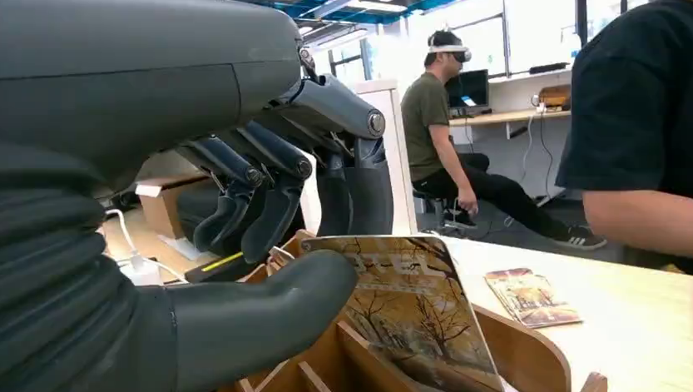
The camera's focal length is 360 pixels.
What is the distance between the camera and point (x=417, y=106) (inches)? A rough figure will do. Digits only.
68
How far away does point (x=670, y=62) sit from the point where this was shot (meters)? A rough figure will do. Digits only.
0.43
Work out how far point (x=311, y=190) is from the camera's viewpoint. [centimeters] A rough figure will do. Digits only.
43
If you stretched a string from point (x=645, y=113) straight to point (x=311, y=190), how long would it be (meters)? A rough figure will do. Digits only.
0.43
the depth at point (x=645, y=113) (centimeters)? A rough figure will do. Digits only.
43
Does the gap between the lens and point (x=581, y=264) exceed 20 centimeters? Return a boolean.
true
